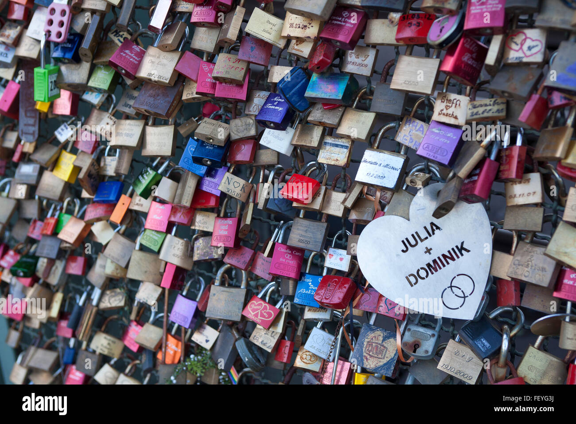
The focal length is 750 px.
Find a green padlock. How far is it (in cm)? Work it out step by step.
Location: (45, 78)
Opposite edges: (44, 33), (46, 101)
Apparent size = √((46 − 44)² + (101 − 33)²) = 68 px
Physical size ≈ 8.8 cm
Distance = focal length × physical size ÷ apparent size = 750 × 8.8 ÷ 68 = 97.1 cm
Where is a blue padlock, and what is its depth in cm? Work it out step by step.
Location: (309, 284)
Opposite edges: (303, 304), (322, 250)
Apparent size = √((322 − 303)² + (304 − 250)²) = 57 px
Physical size ≈ 6.4 cm
Distance = focal length × physical size ÷ apparent size = 750 × 6.4 ÷ 57 = 84.2 cm
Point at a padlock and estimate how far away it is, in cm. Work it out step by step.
Location: (382, 165)
Opposite edges: (380, 187), (384, 125)
Apparent size = √((384 − 380)² + (187 − 125)²) = 62 px
Physical size ≈ 6.3 cm
Distance = focal length × physical size ÷ apparent size = 750 × 6.3 ÷ 62 = 76.2 cm
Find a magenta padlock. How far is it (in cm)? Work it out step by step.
Location: (481, 178)
Opposite edges: (468, 202), (497, 143)
Apparent size = √((497 − 468)² + (202 − 143)²) = 66 px
Physical size ≈ 6.5 cm
Distance = focal length × physical size ÷ apparent size = 750 × 6.5 ÷ 66 = 73.9 cm
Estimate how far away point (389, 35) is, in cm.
76.8
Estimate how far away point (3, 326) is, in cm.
117.7
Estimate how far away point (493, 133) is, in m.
0.729
